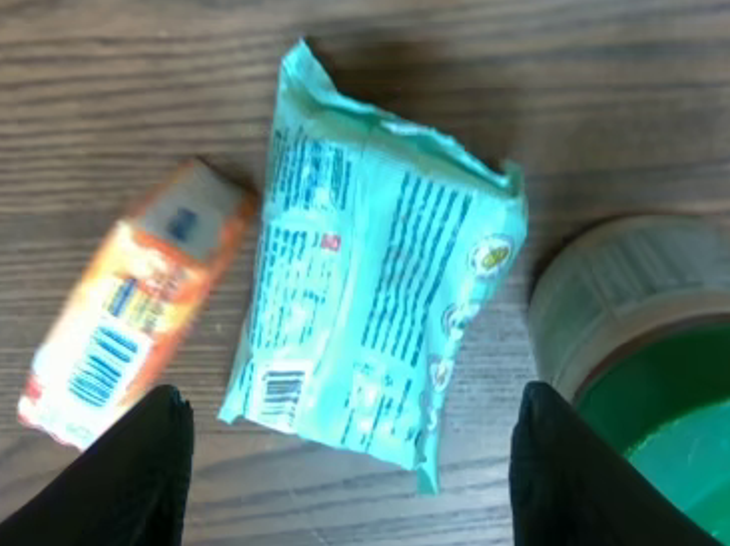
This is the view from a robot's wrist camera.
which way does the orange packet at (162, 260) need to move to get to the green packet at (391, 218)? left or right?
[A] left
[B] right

[B] right

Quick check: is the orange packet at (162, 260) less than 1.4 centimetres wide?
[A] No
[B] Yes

[A] No

